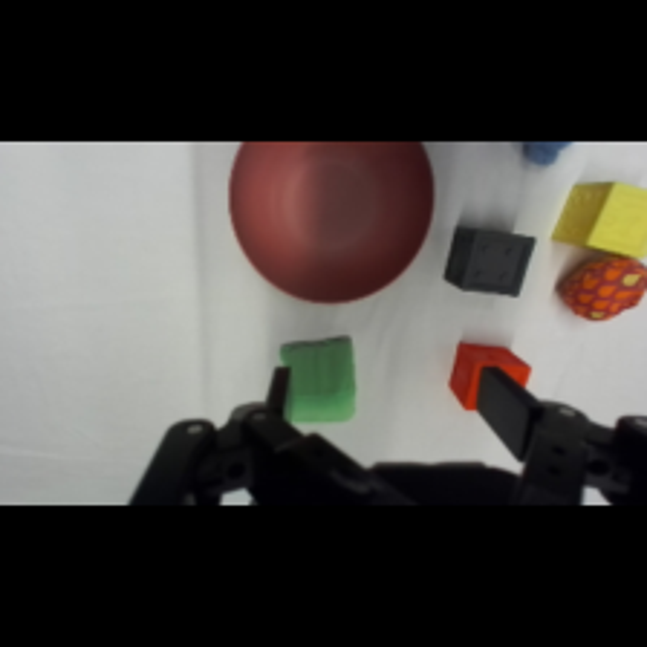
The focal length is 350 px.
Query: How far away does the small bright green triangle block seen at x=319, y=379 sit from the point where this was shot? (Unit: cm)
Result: 37.6 centimeters.
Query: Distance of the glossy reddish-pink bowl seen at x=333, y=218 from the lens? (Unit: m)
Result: 0.356 meters.
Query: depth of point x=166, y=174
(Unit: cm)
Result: 34.6 centimeters.
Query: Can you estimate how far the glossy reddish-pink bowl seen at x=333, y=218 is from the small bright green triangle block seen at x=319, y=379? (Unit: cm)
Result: 17.0 centimeters.
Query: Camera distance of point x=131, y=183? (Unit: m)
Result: 0.349 meters.
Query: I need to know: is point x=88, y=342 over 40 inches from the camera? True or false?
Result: False.
